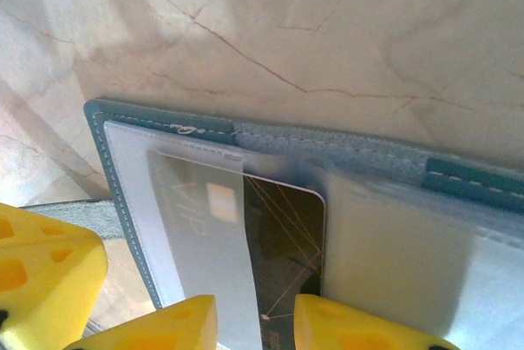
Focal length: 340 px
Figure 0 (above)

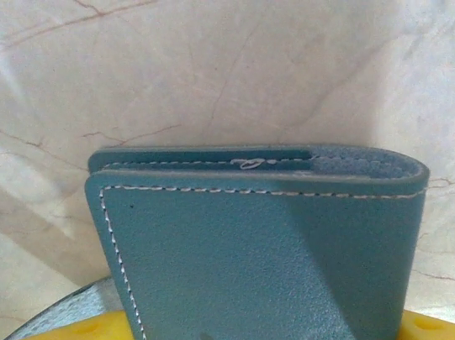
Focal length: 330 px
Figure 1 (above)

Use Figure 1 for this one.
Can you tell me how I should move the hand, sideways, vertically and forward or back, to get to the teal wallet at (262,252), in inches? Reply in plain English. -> 0.0 in to the right, 1.3 in up and 0.4 in back in the hand's frame.
